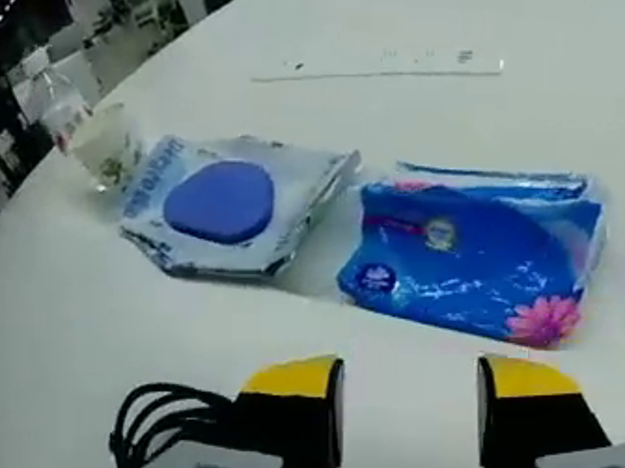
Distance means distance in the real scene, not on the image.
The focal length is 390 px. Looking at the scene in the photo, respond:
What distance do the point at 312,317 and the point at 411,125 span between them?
0.172 meters

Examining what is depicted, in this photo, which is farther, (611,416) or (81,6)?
(81,6)

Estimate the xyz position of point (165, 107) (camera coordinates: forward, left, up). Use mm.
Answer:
(519, 219, 172)

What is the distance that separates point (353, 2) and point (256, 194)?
462 mm

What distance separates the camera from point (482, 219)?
0.189 metres

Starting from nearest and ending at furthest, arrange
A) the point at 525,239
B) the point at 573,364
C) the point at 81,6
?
the point at 573,364 < the point at 525,239 < the point at 81,6

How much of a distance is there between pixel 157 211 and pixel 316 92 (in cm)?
19.7

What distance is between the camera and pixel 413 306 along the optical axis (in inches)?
7.65

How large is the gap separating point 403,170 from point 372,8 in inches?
15.37

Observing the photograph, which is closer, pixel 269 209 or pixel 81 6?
pixel 269 209

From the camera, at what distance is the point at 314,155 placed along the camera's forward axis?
11.52 inches

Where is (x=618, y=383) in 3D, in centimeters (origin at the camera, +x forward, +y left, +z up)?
(12.8, -13.0, -7.4)

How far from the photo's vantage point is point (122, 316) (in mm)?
273

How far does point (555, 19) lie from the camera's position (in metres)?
0.343

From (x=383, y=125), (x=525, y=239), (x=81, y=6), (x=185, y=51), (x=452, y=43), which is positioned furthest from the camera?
(x=81, y=6)

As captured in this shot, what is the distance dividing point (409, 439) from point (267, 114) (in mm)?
327

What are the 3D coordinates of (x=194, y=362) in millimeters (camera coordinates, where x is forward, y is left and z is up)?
(224, 74, -78)

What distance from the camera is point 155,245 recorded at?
0.983 feet

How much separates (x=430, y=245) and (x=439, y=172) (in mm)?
69

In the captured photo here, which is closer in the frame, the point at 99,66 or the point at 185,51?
the point at 185,51

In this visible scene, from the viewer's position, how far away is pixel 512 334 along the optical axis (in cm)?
16.2

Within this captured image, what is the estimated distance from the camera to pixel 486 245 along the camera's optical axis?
18.8 centimetres

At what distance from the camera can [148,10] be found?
12.277 feet
